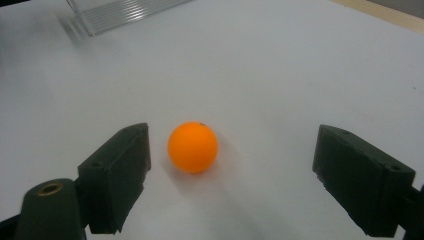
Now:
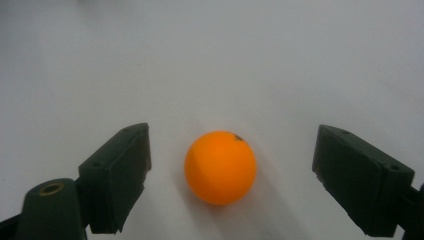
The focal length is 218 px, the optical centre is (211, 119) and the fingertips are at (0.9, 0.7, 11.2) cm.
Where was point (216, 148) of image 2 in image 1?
[191, 133]
